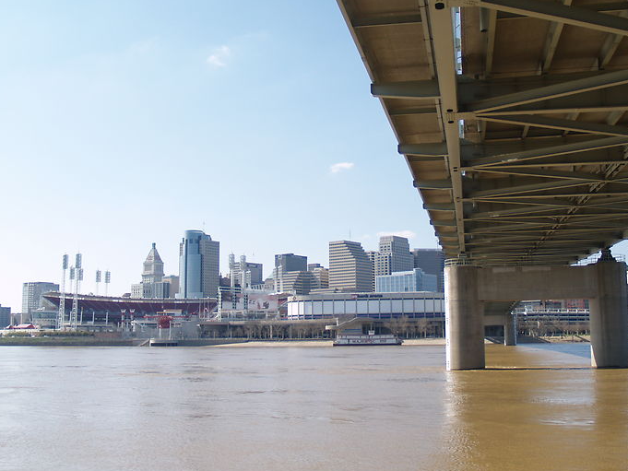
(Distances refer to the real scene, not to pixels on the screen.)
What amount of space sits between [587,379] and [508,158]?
71.7 ft

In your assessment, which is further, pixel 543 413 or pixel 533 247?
pixel 533 247

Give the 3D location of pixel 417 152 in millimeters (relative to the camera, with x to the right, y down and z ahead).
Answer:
(3112, -2495, 21850)

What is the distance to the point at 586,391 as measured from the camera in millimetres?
31568

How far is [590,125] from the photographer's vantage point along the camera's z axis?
1859 cm

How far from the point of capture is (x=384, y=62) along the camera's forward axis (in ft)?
51.3

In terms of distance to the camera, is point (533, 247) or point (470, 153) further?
point (533, 247)

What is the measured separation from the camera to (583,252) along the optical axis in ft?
169

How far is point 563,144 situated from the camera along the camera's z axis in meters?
22.2

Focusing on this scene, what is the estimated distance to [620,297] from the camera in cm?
4446

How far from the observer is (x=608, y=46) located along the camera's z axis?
14.8 meters

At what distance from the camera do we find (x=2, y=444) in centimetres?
2118

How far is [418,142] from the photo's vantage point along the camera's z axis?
2266cm

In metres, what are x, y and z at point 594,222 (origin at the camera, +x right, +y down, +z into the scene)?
(14.95, -0.69, 38.11)

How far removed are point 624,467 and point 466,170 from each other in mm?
10832

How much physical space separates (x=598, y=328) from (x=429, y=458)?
108ft

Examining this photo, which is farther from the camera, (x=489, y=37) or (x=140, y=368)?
(x=140, y=368)

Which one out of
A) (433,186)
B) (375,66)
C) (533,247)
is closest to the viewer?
(375,66)

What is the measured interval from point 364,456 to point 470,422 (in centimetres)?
635

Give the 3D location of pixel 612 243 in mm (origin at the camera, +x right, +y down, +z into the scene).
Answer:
(19103, 527, 45609)

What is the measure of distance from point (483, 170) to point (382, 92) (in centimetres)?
896

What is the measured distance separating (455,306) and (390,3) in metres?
34.9

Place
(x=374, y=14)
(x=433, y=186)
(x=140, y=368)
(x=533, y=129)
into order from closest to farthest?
(x=374, y=14) → (x=533, y=129) → (x=433, y=186) → (x=140, y=368)
